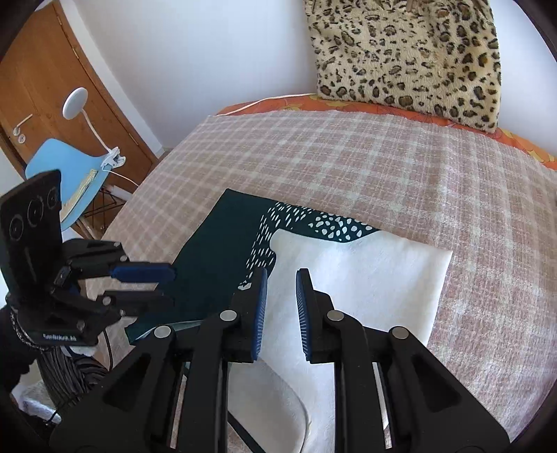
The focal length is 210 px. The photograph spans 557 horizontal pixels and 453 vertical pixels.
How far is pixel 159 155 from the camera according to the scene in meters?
1.553

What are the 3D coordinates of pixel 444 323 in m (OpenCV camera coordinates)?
(0.128, 0.080, 0.117)

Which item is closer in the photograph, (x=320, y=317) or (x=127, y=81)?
(x=320, y=317)

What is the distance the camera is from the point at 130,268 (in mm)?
134

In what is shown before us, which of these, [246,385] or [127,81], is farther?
[127,81]

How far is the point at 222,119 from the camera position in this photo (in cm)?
51.3

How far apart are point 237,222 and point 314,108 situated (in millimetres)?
290

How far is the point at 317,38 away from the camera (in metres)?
0.304

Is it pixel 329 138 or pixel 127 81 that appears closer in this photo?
pixel 329 138

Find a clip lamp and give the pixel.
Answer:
(75, 99)

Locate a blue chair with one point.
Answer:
(66,181)

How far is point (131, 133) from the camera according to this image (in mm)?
1272

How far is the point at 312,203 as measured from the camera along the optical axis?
9.17 inches

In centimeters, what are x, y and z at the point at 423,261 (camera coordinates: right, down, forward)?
(11.3, 3.2, 14.1)

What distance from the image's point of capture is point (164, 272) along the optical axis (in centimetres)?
14.8

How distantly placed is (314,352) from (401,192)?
194mm

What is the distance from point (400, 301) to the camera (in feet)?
0.436

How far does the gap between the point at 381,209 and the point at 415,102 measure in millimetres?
228

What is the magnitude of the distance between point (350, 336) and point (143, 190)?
0.540 metres
